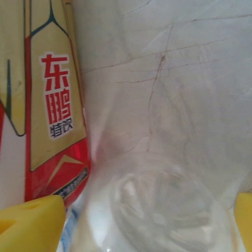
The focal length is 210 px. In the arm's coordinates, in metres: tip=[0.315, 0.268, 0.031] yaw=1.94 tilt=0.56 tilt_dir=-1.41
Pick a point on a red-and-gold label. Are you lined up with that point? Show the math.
Red-and-gold label: pixel (43, 105)
Where the gripper would land: (168, 182)
Gap right in the picture ≈ -0.040 m
Gap up in the picture ≈ 0.046 m
Picture right, in the arm's axes = (cos(yaw), sin(yaw)) = (cos(1.94), sin(1.94)) = (-0.361, 0.933)
Picture up, in the arm's axes = (-sin(yaw), cos(yaw)) = (-0.933, -0.361)
Move = gap right × picture right + gap up × picture up = -0.040 × (-0.361, 0.933) + 0.046 × (-0.933, -0.361) = (-0.028, -0.054) m
Target = tip + move = (0.315, 0.268) + (-0.028, -0.054) = (0.287, 0.214) m
Distance to move = √((-0.028)² + (-0.054)²) = 0.061 m
Lined up (within 0.02 m)? 0.061 ≥ 0.02, so no
